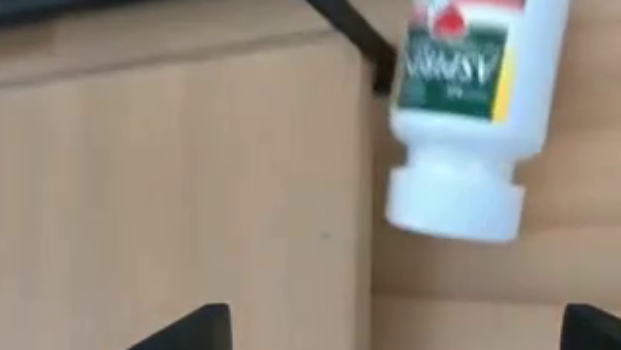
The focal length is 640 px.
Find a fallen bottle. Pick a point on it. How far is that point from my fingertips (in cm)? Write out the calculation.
Where the fingertips would meet: pixel (406, 329), depth ≈ 10.9 cm
Fallen bottle: pixel (467, 67), depth ≈ 18.5 cm
Ahead = object depth − fingertip depth = 18.5 − 10.9 = 7.6 cm
Right of the fingertips ≈ 2.5 cm
Down from the fingertips ≈ -6.3 cm
Distance = √(ahead² + right² + down²) = √(7.6² + 2.5² + (-6.3)²) = 10.2 cm
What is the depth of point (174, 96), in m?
0.234
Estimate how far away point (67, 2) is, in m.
0.306
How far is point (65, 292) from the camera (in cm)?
25.0
